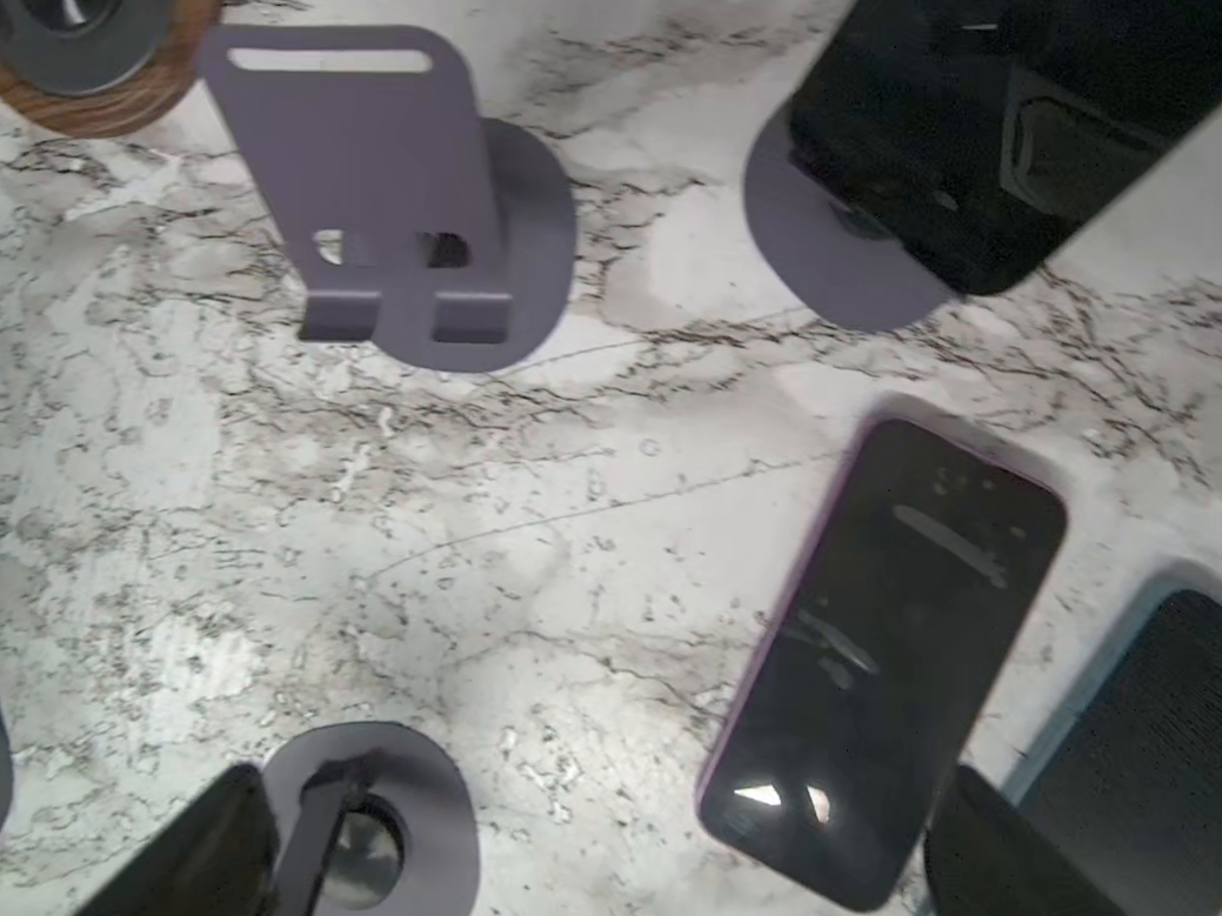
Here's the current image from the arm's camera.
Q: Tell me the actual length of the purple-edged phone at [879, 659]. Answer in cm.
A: ~14.4 cm
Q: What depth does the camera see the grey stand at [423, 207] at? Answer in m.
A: ~0.195 m
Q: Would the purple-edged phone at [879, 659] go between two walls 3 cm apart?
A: no
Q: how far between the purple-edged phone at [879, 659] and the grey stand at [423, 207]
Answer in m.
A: ~0.195 m
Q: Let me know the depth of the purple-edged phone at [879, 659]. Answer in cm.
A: ~26.0 cm
